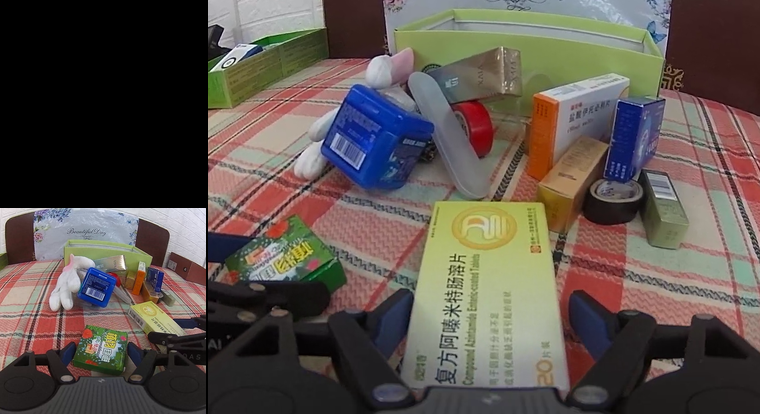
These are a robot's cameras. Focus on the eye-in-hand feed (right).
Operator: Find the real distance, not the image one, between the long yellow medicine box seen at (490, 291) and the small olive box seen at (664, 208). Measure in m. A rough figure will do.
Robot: About 0.13 m.
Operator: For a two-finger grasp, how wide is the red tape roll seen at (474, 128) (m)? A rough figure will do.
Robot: About 0.02 m.
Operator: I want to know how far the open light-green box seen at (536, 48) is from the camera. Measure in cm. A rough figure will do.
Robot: About 29 cm.
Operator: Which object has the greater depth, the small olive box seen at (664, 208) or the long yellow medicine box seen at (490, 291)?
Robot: The small olive box.
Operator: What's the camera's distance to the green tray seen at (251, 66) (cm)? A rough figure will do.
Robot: About 44 cm.
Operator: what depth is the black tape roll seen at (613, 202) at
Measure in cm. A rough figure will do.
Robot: About 21 cm.
